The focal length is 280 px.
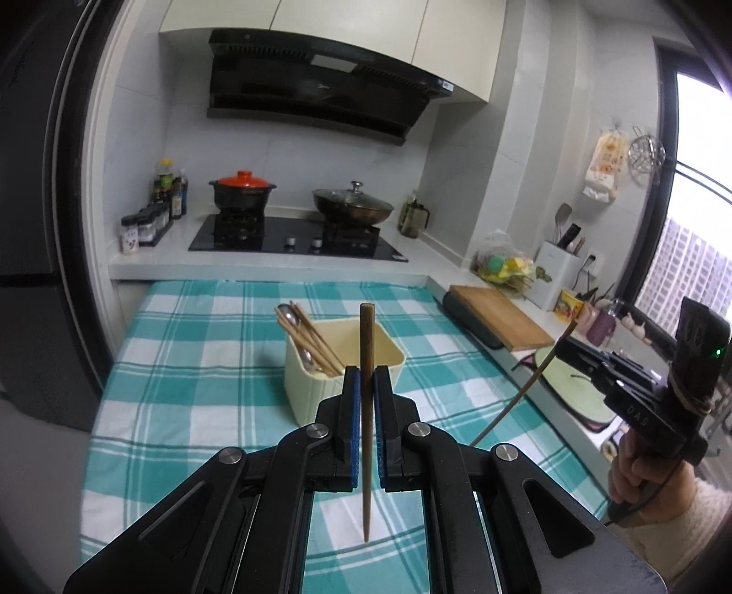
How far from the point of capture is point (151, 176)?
76.8 cm

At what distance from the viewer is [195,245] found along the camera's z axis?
2.398ft

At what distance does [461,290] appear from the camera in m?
0.826

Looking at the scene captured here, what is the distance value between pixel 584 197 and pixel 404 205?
2.917ft

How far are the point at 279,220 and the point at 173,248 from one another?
505mm

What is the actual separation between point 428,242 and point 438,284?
0.450 m

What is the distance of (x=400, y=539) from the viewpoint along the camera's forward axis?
0.266 m

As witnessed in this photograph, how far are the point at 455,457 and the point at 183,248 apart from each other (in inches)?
34.98

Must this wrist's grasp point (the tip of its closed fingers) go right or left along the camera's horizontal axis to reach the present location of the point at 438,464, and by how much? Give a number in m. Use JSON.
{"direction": "right", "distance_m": 0.019}

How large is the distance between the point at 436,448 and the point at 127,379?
0.533 metres

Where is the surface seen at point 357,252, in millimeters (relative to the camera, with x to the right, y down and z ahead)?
(-22, -171, 961)

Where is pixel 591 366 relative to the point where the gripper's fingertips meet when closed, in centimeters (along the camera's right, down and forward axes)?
(17.9, 1.5, 3.3)

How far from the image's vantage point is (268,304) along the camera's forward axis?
2.207ft

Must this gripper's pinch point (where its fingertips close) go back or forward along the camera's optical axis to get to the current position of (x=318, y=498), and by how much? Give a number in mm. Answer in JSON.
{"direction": "forward", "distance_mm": 173}

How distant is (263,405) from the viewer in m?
0.418

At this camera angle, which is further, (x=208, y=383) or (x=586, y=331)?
(x=586, y=331)

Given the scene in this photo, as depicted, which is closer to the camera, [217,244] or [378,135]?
[217,244]

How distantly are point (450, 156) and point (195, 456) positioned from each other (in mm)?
1352

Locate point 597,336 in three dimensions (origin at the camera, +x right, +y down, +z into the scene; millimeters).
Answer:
(847, 124, 757)

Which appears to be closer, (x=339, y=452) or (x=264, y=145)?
(x=339, y=452)

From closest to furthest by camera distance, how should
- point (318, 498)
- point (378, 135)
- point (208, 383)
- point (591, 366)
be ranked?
1. point (591, 366)
2. point (318, 498)
3. point (208, 383)
4. point (378, 135)

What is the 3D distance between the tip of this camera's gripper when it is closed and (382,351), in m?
0.340

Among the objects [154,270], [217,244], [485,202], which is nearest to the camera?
[154,270]

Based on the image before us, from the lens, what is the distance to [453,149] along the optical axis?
1098mm

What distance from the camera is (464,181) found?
1051 mm

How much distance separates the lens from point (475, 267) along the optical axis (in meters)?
1.095

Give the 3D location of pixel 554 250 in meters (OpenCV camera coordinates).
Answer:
(0.712, -0.194, 0.867)
